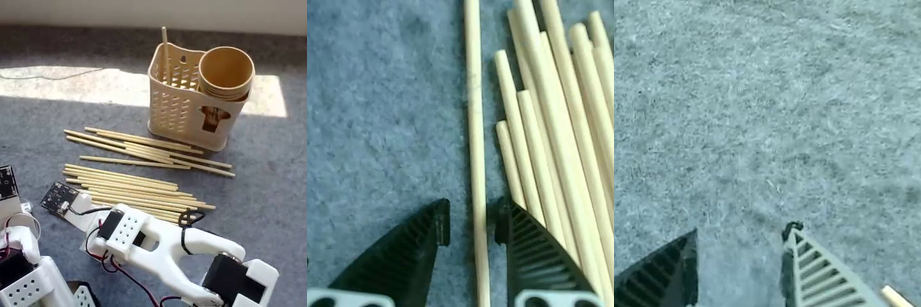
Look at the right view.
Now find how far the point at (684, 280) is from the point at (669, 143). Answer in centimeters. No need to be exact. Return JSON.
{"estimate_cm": 7}

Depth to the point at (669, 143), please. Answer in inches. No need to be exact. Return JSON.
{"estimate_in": 7}

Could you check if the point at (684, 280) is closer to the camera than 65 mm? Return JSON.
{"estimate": false}

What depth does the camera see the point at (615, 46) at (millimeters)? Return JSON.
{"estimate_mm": 205}

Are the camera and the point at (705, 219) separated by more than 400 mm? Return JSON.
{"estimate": false}

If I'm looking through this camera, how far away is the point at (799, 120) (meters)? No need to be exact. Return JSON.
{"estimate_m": 0.18}

